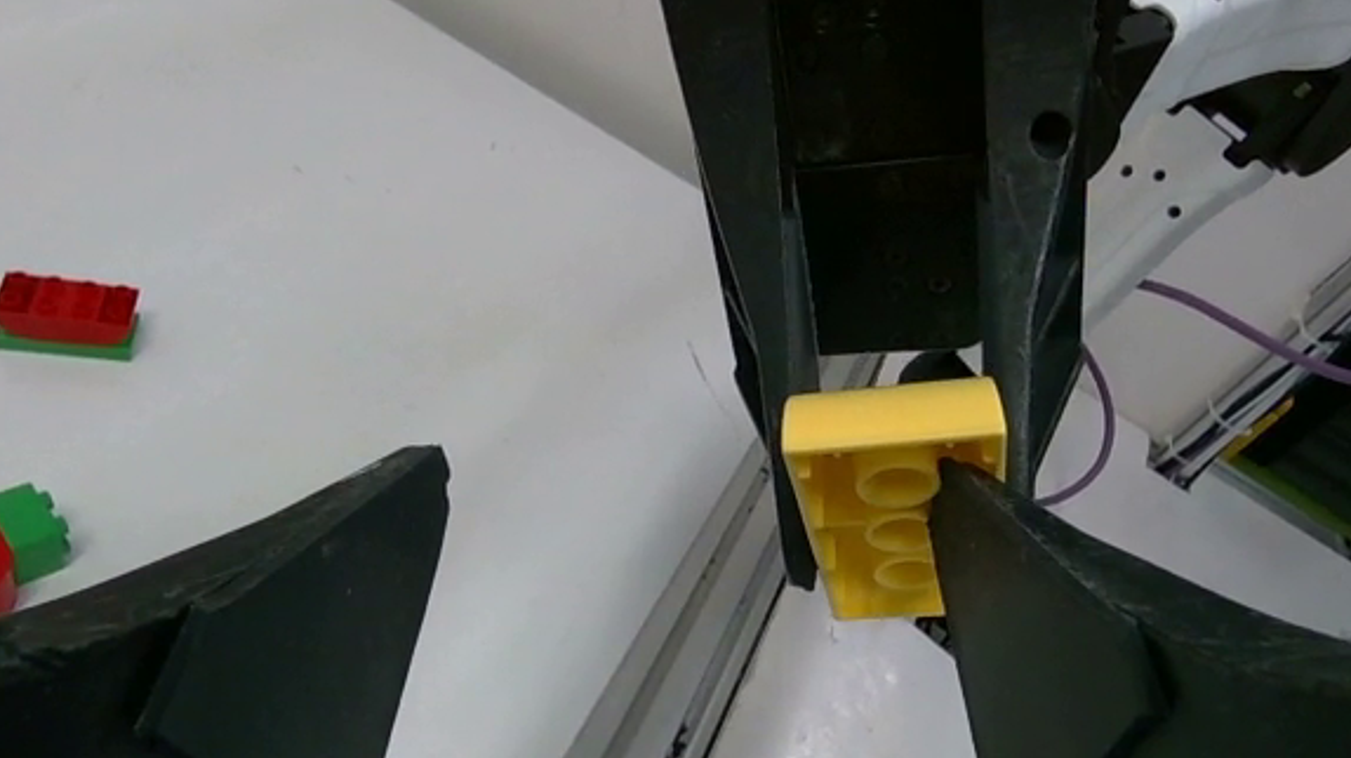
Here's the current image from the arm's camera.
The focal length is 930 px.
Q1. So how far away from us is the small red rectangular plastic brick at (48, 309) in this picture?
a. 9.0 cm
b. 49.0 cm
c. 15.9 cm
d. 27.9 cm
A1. b. 49.0 cm

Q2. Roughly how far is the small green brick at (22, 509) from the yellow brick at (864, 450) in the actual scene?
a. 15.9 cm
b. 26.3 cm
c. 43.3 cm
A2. c. 43.3 cm

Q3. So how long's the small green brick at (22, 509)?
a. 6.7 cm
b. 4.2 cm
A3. b. 4.2 cm

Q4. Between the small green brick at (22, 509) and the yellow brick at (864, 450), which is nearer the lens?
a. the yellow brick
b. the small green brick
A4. a. the yellow brick

